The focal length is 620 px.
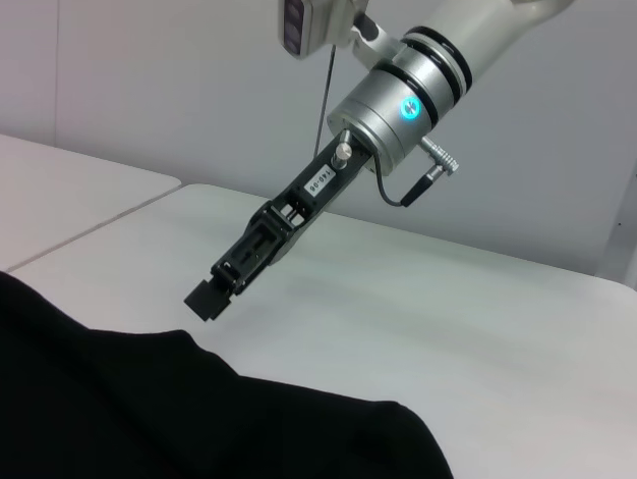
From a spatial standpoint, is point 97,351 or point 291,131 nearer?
point 97,351

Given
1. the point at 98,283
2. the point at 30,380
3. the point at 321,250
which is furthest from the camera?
the point at 321,250

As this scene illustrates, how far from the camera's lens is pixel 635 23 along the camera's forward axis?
0.711m

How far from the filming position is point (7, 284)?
46.7cm

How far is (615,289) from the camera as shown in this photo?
722 millimetres

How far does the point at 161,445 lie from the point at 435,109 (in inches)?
10.90

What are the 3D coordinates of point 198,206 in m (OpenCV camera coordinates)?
(-0.145, -0.040, 0.750)

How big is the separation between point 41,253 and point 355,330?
289 mm

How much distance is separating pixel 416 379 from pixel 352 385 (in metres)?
0.055

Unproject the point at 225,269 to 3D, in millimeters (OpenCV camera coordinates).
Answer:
(-59, 19, 393)

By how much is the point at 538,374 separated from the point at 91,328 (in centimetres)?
35.2

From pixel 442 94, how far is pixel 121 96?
56.6 cm

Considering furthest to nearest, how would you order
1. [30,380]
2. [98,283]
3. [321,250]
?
[321,250]
[98,283]
[30,380]

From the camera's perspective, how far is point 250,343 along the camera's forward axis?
1.558 ft

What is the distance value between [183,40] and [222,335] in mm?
489

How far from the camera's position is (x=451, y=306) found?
1.988ft

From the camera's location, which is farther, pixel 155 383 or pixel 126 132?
pixel 126 132

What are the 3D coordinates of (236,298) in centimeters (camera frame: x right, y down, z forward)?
(-7.2, 5.1, 54.2)

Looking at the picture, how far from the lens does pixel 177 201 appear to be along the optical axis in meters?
0.754

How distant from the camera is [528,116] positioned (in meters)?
0.761

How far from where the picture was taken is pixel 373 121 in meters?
0.412

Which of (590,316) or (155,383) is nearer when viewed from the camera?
(155,383)

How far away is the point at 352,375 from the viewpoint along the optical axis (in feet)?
1.505
